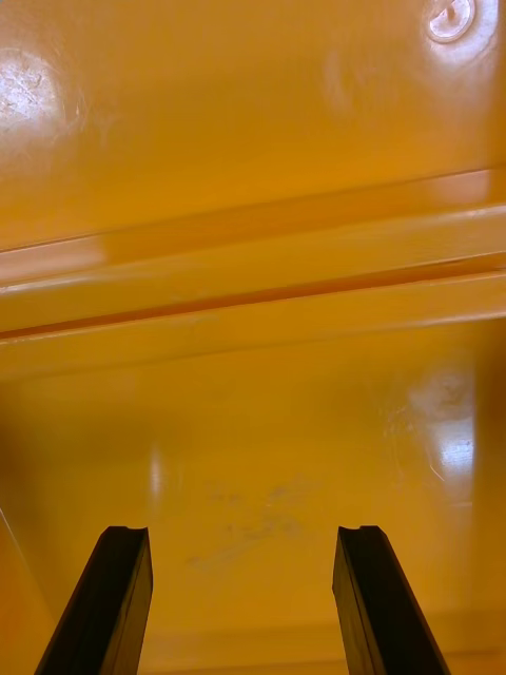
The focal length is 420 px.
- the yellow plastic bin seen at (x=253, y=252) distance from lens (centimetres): 12.4
